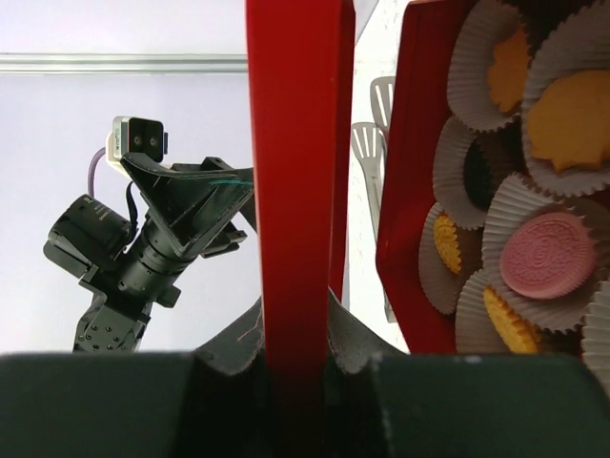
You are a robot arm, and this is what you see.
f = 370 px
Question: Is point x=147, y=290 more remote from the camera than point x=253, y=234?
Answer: no

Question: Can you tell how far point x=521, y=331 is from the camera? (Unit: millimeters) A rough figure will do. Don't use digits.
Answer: one hundred eighty millimetres

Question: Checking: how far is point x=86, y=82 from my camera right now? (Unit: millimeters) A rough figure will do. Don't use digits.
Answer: seven hundred seventy-six millimetres

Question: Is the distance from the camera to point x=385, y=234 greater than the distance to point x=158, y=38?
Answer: no

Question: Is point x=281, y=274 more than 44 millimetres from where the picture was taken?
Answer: yes

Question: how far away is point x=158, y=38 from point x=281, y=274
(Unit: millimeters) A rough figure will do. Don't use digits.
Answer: seven hundred eighty-two millimetres

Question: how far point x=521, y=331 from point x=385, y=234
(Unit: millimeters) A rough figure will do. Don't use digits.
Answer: one hundred thirty-nine millimetres

